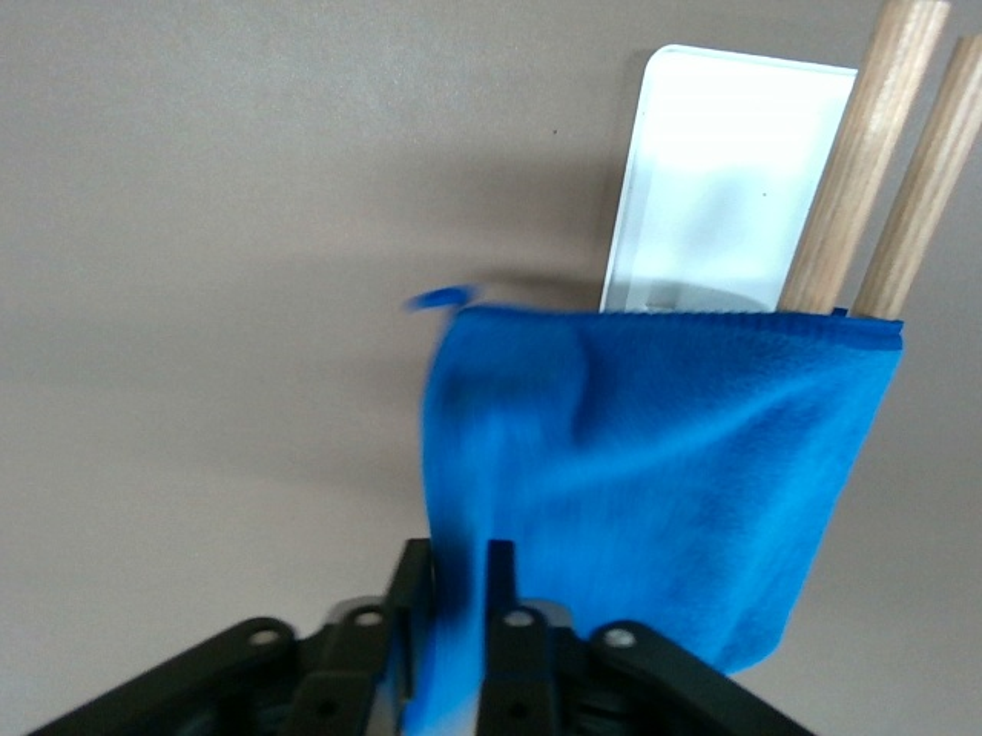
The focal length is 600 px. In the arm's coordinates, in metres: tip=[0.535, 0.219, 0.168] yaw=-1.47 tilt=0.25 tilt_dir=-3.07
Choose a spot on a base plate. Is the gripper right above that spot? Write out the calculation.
Base plate: pixel (723, 167)
Where the gripper would land: (458, 599)
Gap right in the picture ≈ 0.122 m
Gap up in the picture ≈ 0.110 m
Picture right, in the arm's axes = (cos(yaw), sin(yaw)) = (cos(-1.47), sin(-1.47)) = (0.101, -0.995)
Picture up, in the arm's axes = (-sin(yaw), cos(yaw)) = (0.995, 0.101)
Move = gap right * picture right + gap up * picture up = 0.122 * (0.101, -0.995) + 0.110 * (0.995, 0.101) = (0.122, -0.110) m
New position = tip + move = (0.535, 0.219) + (0.122, -0.110) = (0.657, 0.109) m
Length of the move = sqrt(0.122^2 + (-0.110)^2) = 0.164 m
Lined up (within 0.02 m)? 0.164 >= 0.02, so no
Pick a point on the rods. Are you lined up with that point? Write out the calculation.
Rods: pixel (860, 167)
Where the gripper would land: (458, 599)
Gap right in the picture ≈ 0.111 m
Gap up in the picture ≈ 0.111 m
Picture right, in the arm's axes = (cos(yaw), sin(yaw)) = (cos(-1.47), sin(-1.47)) = (0.101, -0.995)
Picture up, in the arm's axes = (-sin(yaw), cos(yaw)) = (0.995, 0.101)
Move = gap right * picture right + gap up * picture up = 0.111 * (0.101, -0.995) + 0.111 * (0.995, 0.101) = (0.122, -0.099) m
New position = tip + move = (0.535, 0.219) + (0.122, -0.099) = (0.657, 0.120) m
Length of the move = sqrt(0.122^2 + (-0.099)^2) = 0.157 m
Lined up (within 0.02 m)? 0.157 >= 0.02, so no
